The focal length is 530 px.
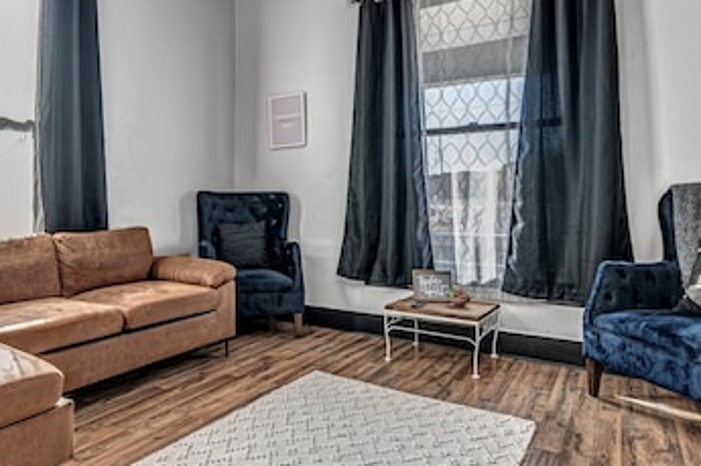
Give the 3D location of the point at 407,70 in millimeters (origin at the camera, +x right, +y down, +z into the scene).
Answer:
(377, -1205, 4003)

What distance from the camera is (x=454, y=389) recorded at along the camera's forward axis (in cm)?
324

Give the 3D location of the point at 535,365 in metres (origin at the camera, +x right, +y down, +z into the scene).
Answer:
(1.07, 0.79, 3.74)

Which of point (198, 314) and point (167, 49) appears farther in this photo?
point (167, 49)

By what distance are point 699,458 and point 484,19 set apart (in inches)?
106

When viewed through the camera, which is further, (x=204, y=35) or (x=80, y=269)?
(x=204, y=35)

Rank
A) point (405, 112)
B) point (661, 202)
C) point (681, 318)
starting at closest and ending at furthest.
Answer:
point (681, 318), point (661, 202), point (405, 112)

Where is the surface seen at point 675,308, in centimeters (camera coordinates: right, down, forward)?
(155, 35, 315)

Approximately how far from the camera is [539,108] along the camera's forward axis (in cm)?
366

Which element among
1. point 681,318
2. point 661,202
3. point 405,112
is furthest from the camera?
point 405,112

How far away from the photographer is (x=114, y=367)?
263cm

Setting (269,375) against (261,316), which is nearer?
(269,375)

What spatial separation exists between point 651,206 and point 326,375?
2135 mm

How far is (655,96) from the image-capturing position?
352 centimetres

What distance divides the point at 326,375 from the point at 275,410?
2.05ft

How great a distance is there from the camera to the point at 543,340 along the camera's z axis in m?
3.84

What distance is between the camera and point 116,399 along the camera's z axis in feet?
8.77

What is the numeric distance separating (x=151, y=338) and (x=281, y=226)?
1846 mm

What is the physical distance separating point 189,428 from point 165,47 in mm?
2931

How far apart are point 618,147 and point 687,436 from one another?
1.56m

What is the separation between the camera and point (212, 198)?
4.21 m

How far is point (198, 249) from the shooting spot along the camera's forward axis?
4.27 m

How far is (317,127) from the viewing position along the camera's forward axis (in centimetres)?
448
